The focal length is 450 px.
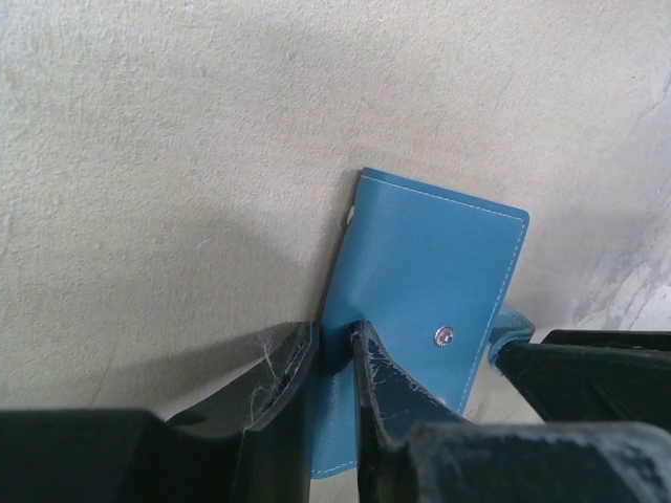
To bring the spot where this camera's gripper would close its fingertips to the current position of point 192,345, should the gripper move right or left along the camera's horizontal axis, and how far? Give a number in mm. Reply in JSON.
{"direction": "left", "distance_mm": 42}

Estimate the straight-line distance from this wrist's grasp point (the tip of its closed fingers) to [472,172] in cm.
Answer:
8.0

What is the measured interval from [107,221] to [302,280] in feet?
0.194

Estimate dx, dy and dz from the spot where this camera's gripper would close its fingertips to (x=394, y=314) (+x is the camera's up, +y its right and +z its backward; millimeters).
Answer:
(5, 20, -3)

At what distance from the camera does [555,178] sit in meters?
0.198

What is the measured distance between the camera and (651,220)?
0.843 ft

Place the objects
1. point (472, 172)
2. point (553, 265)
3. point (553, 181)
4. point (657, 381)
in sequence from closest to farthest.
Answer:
point (657, 381)
point (472, 172)
point (553, 181)
point (553, 265)

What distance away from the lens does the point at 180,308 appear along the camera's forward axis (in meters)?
0.130

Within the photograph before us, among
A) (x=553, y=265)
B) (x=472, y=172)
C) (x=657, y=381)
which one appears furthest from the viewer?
(x=553, y=265)

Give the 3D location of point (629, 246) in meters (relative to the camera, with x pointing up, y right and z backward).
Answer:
(0.003, 0.172, -0.253)

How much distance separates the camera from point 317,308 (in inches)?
6.05

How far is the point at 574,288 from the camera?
23.5 cm

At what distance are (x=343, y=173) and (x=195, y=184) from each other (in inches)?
1.79

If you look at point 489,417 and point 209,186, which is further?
point 489,417

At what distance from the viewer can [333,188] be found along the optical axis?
142 mm

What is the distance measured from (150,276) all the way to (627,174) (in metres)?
0.233

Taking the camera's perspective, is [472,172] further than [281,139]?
Yes

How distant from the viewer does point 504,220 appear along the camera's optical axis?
0.160 meters

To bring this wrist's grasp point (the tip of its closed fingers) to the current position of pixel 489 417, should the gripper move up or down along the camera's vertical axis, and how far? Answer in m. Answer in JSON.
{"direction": "down", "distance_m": 0.062}

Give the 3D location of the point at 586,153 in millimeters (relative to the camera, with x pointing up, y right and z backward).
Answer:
(46, 117, -203)

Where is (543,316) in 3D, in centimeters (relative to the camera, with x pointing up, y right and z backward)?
(-3.4, 10.9, -22.8)

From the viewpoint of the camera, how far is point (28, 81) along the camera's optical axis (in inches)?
3.84

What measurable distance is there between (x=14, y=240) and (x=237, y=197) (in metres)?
0.052

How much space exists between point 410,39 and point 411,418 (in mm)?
115

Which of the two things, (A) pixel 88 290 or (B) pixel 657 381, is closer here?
(A) pixel 88 290

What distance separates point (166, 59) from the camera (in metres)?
0.109

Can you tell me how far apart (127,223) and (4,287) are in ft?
0.098
